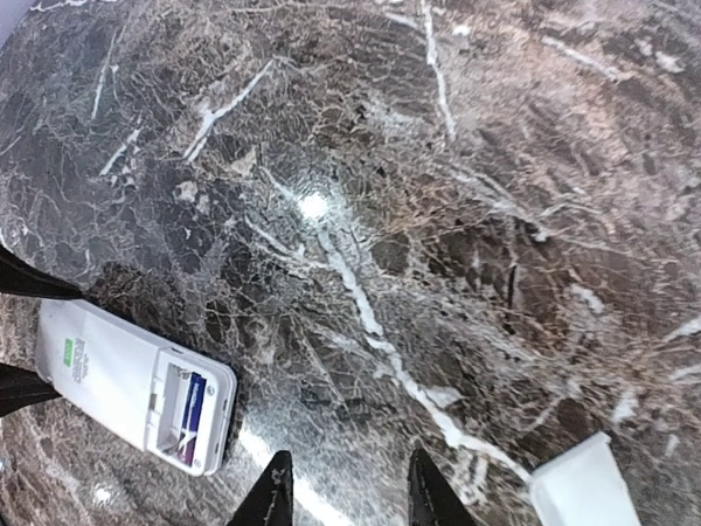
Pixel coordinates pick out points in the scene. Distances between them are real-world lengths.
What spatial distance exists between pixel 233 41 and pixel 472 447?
243mm

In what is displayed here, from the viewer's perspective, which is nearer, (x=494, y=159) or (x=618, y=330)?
(x=618, y=330)

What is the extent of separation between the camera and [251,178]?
0.603 feet

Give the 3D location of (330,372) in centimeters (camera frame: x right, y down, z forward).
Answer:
(-0.8, 4.4, 15.8)

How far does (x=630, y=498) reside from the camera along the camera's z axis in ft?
0.381

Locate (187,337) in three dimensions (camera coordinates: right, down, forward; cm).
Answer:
(-7.8, 3.5, 17.9)

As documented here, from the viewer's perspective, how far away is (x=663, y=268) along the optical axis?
0.129 meters

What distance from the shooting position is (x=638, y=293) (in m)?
0.131

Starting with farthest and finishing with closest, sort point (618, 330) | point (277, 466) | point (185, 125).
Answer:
point (185, 125), point (618, 330), point (277, 466)

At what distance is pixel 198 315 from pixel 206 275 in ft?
0.063

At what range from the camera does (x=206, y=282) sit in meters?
0.181

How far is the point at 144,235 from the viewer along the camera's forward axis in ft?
0.645

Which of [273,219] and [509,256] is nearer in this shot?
[509,256]

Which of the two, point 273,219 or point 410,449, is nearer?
point 410,449

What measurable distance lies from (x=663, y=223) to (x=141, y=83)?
11.83 inches

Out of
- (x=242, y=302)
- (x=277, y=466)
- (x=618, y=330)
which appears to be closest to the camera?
(x=277, y=466)

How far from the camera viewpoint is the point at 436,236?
0.156 m

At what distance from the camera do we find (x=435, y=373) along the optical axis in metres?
0.148

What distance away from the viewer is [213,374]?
0.510ft

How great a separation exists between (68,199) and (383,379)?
234mm

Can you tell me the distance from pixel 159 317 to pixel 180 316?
1.4cm

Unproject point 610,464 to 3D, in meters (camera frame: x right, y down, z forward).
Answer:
(0.102, 0.079, 0.121)

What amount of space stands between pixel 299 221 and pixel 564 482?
155 millimetres
